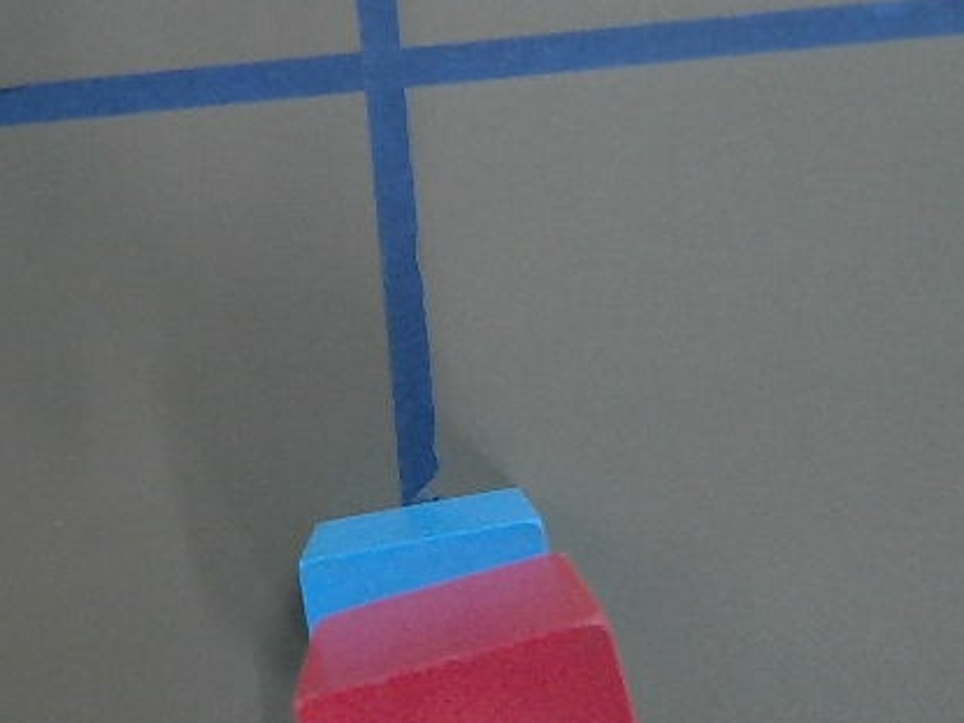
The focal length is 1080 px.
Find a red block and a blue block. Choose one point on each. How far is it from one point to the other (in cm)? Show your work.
Red block: at (477, 684), depth: about 17.4 cm
Blue block: at (372, 556), depth: about 21.4 cm
Difference across the image: about 2.0 cm
Depth difference = 21.4 - 17.4 = 4.0 cm
Total distance = sqrt(difference across the image^2 + depth difference^2) = sqrt(2.0^2 + 4.0^2) = 4.5 cm
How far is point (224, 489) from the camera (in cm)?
26.3
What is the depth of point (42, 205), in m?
0.268
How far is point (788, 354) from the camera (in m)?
0.264
